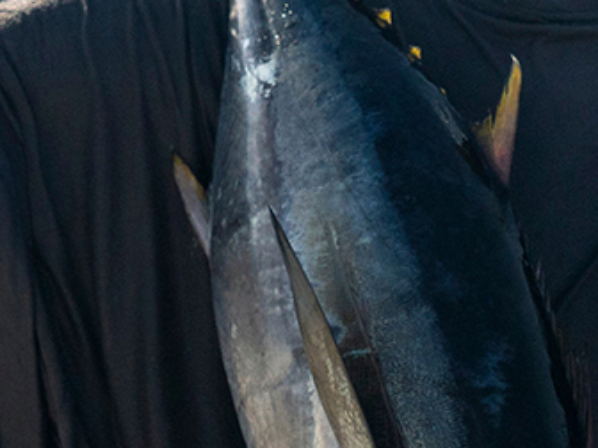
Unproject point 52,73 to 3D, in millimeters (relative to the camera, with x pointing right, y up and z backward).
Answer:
(-182, 112, -1729)

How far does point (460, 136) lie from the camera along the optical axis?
170 centimetres

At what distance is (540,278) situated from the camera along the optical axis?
1.71 meters

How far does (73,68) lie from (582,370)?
1.46ft

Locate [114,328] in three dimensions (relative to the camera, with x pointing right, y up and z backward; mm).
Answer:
(-139, -79, -1764)

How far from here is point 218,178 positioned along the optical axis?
1750 millimetres

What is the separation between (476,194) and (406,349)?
126 mm

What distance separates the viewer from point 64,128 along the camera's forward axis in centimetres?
174

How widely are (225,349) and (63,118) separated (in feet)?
0.69

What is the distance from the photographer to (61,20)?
5.78 ft

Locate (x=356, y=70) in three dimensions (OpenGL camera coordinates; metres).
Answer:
(0.04, 0.11, -1.72)

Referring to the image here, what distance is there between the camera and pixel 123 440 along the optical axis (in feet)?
5.82

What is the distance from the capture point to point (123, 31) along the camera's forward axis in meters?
1.78

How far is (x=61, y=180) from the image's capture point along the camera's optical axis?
1741 millimetres

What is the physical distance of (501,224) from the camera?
1.66m

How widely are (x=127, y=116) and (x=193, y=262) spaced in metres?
0.12
